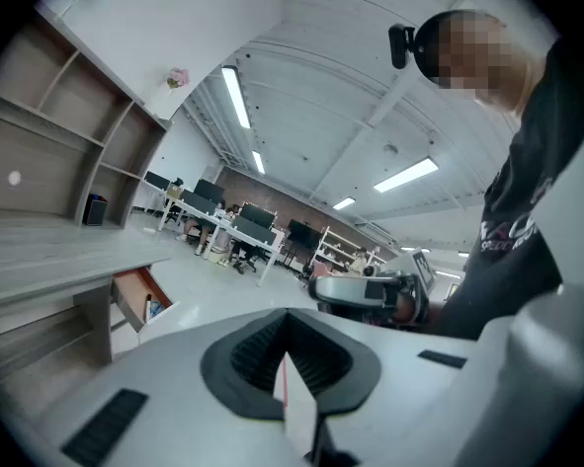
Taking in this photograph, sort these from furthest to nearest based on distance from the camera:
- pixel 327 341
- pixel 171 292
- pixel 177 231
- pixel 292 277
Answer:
pixel 292 277, pixel 177 231, pixel 171 292, pixel 327 341

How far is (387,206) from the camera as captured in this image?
335.2 centimetres

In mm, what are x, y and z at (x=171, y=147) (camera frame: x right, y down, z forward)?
(-2846, -2089, 2690)

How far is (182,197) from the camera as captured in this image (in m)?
2.336

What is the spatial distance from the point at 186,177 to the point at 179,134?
1239mm

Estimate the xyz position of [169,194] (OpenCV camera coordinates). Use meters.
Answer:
(-2.267, -0.756, 2.260)

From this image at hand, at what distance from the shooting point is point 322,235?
15.198ft

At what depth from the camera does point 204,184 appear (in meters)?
2.476

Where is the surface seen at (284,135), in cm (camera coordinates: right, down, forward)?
(-14.2, -193.6, 266.4)

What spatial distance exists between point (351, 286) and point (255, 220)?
2.475m

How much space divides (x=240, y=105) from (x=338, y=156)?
186.7cm

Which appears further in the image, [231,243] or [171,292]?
[231,243]

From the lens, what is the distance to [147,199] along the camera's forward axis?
2.599 meters

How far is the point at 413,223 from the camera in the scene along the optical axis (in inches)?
129.15

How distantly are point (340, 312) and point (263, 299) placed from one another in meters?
2.251

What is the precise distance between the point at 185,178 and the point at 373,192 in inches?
194.01

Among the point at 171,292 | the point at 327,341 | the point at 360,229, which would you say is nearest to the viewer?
the point at 327,341

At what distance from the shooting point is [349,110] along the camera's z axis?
59.90 inches

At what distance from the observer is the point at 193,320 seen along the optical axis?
3.484ft

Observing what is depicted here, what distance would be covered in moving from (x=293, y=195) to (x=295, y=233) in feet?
3.875

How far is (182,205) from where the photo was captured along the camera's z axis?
7.573 ft

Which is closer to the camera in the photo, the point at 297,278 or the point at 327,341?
the point at 327,341

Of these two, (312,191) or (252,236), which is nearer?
(252,236)
